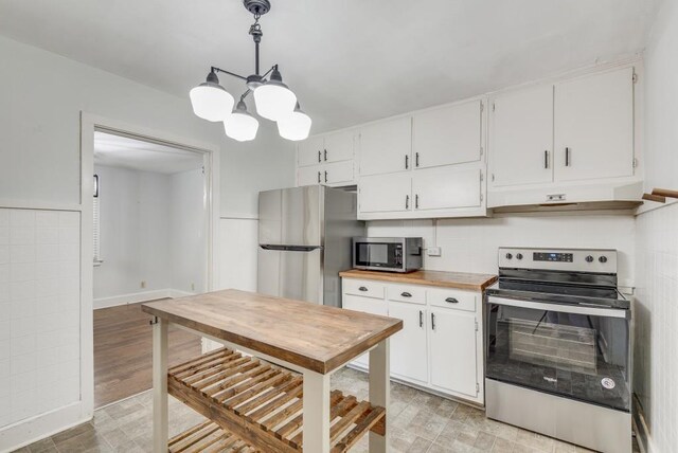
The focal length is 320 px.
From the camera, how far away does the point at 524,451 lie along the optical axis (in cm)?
184

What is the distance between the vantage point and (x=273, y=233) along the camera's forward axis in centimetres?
316

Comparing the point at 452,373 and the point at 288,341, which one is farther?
the point at 452,373

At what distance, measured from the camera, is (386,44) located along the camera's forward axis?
1881 millimetres

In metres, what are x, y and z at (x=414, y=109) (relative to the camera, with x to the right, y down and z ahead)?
(0.68, -1.05, 2.83)

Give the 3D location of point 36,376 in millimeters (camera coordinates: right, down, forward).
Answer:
(-1861, 923, 1947)

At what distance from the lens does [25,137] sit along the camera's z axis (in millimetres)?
1916

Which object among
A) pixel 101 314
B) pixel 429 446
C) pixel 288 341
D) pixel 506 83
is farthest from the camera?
pixel 101 314

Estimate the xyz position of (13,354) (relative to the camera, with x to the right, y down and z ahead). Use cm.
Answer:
(-193, 75, 187)

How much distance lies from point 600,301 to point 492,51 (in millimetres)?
1615

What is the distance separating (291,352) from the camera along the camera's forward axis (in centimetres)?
103

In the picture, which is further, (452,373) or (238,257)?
(238,257)

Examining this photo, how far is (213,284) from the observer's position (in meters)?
2.86

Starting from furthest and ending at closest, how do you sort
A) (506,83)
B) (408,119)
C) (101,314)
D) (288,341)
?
1. (101,314)
2. (408,119)
3. (506,83)
4. (288,341)

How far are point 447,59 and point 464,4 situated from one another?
19.7 inches

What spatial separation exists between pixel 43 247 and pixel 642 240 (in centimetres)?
374

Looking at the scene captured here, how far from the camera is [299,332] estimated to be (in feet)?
3.98

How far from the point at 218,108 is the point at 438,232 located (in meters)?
2.28

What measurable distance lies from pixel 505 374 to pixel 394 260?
116cm

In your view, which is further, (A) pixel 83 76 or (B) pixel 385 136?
(B) pixel 385 136

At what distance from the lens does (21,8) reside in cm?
161

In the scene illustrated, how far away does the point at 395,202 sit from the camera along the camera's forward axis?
9.68ft

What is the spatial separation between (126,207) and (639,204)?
254 inches
